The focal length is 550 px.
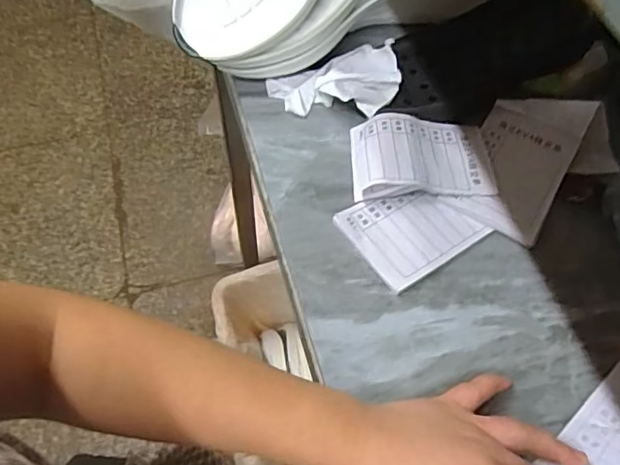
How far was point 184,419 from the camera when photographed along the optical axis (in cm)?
32.3

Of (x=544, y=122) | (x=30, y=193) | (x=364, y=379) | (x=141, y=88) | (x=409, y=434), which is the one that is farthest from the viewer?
(x=141, y=88)

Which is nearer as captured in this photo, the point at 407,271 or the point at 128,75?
the point at 407,271

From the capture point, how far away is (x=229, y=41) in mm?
504

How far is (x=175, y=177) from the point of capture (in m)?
1.75

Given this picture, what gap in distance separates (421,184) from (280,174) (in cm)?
12.5

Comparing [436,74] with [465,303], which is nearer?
[465,303]

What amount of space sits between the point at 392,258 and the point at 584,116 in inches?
9.18

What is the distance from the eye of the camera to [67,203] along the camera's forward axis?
168.8 cm

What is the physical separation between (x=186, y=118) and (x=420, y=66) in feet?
4.85

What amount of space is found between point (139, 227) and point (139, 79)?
663mm

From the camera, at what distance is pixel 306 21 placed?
1.717 feet

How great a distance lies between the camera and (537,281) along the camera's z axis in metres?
0.44

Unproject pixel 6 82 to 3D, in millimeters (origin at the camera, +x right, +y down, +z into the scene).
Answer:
(-1118, -552, 2030)

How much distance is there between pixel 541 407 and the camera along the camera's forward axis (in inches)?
15.30

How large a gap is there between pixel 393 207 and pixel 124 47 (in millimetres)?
1989

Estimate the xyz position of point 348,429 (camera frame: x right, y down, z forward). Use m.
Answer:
(0.023, 0.118, 0.330)

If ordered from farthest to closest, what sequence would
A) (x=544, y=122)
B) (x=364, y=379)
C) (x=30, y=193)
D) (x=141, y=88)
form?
(x=141, y=88) > (x=30, y=193) > (x=544, y=122) > (x=364, y=379)

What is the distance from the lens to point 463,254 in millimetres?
449

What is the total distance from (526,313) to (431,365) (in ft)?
0.29

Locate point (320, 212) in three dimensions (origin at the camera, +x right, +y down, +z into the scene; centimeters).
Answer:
(0.9, -1.7, 47.5)

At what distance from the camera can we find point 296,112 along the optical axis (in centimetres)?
53.7
